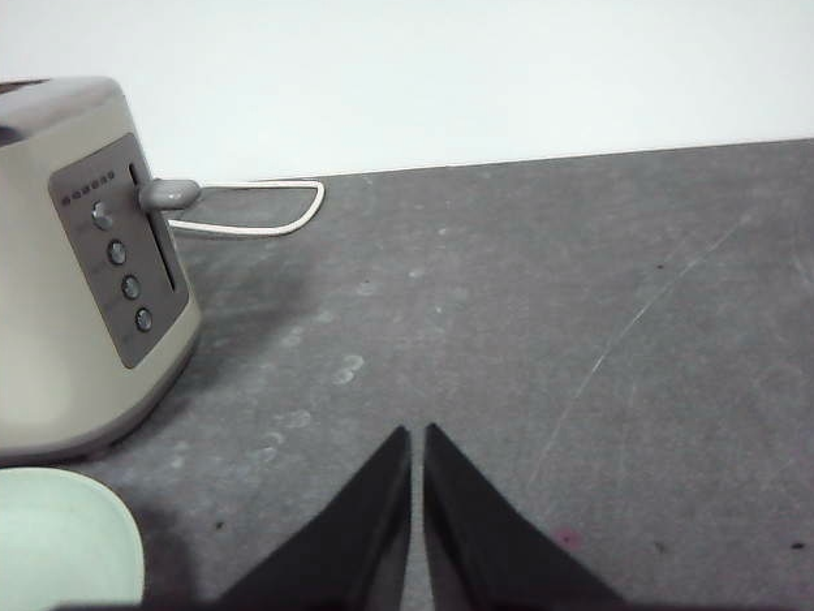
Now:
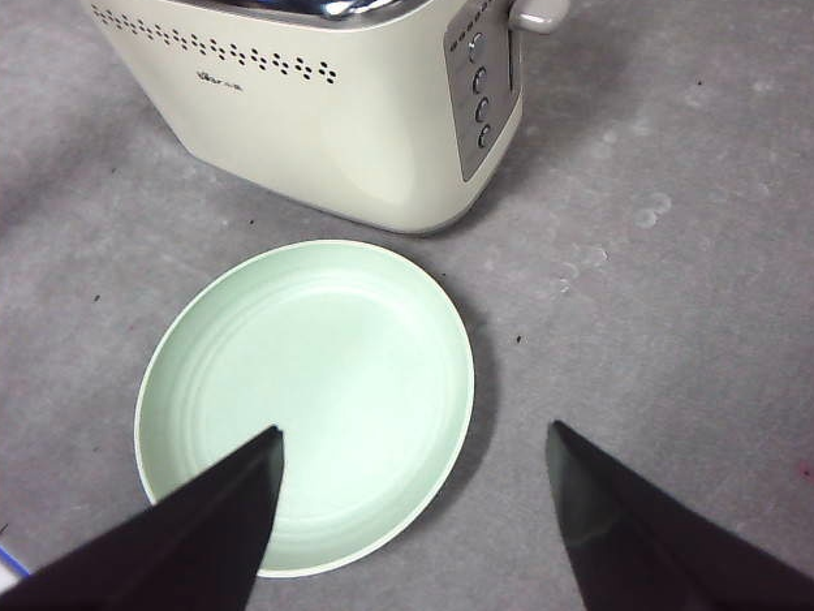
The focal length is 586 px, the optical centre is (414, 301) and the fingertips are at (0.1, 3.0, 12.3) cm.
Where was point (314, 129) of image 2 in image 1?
out of view
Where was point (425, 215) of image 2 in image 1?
[86, 418]
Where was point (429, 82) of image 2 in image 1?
[43, 234]
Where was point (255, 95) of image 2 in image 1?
out of view
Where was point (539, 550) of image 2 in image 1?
out of view
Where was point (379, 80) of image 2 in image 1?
out of view
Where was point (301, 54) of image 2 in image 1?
out of view
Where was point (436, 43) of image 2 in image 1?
[39, 186]
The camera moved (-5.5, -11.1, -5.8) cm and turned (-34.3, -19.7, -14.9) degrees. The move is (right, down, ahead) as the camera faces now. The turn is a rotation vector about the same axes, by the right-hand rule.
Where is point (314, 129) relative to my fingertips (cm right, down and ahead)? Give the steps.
In image 1: out of view, so can't triangulate
Depth by eye ≈ 32.5 cm
Right of the camera = (x − centre x) × depth ÷ focal length = (314 − 414) × 32.5 ÷ 586 = -5.5 cm
Down from the camera = (y − centre y) × depth ÷ focal length = (129 − 301) × 32.5 ÷ 586 = -9.5 cm
Offset = (right, down, depth) − fingertips = (-5.5, -9.5, 32.5) − (0.1, 3.0, 12.3) = (-5.6, -12.5, 20.2) cm
Would the fingertips close on that exact spot? no
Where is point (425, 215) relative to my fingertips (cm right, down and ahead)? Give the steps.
In image 1: (86, 418)
Lens distortion: small
With the camera's turn undone = (86, 418) rotated by (34.3, 19.7, 14.9) degrees = (328, -3)
Shift in y = -3 − 215 = -218 px
Pixels from centre = -3 − 301 = -304 px
Depth = (focal length × move down − pixels from centre × move ahead) ÷ shift = (586 × (-11.1) − (-304) × (-5.8)) ÷ (-218) = (-6504.6 − 1763.2) ÷ (-218) = -8267.8 ÷ (-218) = 37.9 cm
Right of the camera = (x − centre x) × depth ÷ focal length = (425 − 414) × 37.9 ÷ 586 = 0.7 cm
Down from the camera = (y − centre y) × depth ÷ focal length = (215 − 301) × 37.9 ÷ 586 = -5.6 cm
Offset = (right, down, depth) − fingertips = (0.7, -5.6, 37.9) − (0.1, 3.0, 12.3) = (0.6, -8.6, 25.6) cm
Would the fingertips close on that exact spot? no
